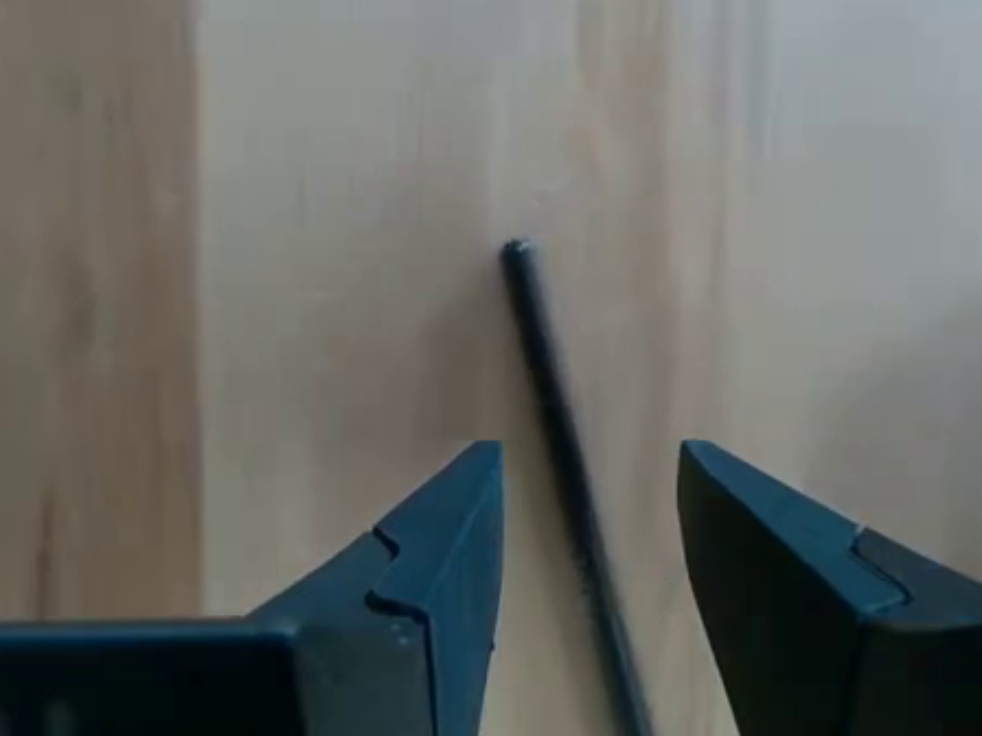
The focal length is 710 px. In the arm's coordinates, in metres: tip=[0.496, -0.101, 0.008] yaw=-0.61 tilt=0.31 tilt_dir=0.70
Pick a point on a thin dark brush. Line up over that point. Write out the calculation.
Thin dark brush: pixel (555, 419)
Going straight down, the gripper lands at: (599, 463)
Gap right in the picture ≈ -0.007 m
Gap up in the picture ≈ 0.007 m
Picture right, in the arm's axes = (cos(yaw), sin(yaw)) = (cos(-0.61), sin(-0.61)) = (0.820, -0.573)
Picture up, in the arm's axes = (-sin(yaw), cos(yaw)) = (0.573, 0.820)
Move = gap right * picture right + gap up * picture up = -0.007 * (0.820, -0.573) + 0.007 * (0.573, 0.820) = (-0.002, 0.010) m
Goal = tip + move = (0.496, -0.101) + (-0.002, 0.010) = (0.494, -0.091) m
Length of the move = sqrt((-0.002)^2 + 0.010^2) = 0.010 m
Already lined up (within 0.02 m)? 0.010 < 0.02, so yes
